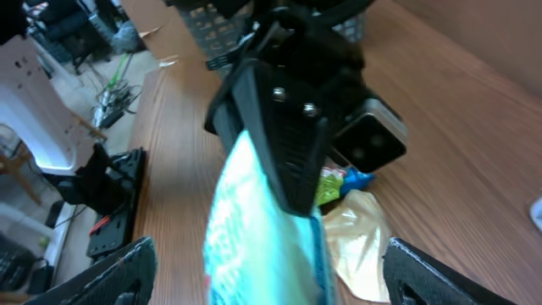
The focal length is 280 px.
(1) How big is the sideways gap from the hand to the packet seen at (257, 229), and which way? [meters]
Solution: left: 0.004
